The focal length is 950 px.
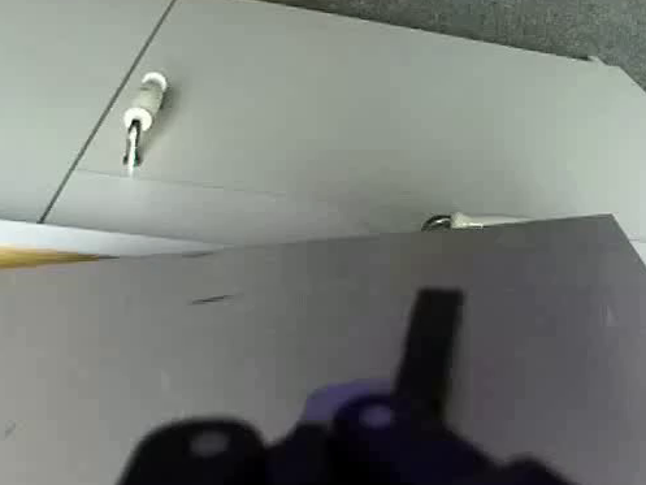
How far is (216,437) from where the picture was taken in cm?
12.5

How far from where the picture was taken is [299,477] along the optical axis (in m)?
0.12

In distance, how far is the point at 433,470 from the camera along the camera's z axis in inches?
4.27

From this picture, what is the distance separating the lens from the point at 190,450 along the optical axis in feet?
0.39
